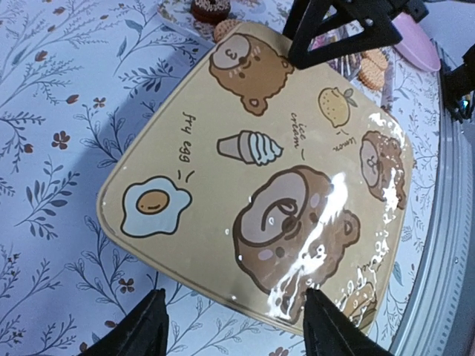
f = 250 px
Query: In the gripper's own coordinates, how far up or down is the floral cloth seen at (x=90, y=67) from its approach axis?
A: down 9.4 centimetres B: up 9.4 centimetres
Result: B: up 9.4 centimetres
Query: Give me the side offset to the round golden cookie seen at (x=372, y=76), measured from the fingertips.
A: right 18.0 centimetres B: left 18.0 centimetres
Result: A: right 18.0 centimetres
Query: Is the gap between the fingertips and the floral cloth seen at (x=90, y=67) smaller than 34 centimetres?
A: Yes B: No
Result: A: Yes
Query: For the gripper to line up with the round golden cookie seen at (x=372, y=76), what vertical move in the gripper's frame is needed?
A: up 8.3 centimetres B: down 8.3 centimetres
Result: A: up 8.3 centimetres
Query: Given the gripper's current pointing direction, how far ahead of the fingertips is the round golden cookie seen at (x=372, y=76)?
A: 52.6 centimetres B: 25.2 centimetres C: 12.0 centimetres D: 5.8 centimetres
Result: B: 25.2 centimetres
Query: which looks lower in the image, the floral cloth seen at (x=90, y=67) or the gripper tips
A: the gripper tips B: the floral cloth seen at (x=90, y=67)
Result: A: the gripper tips
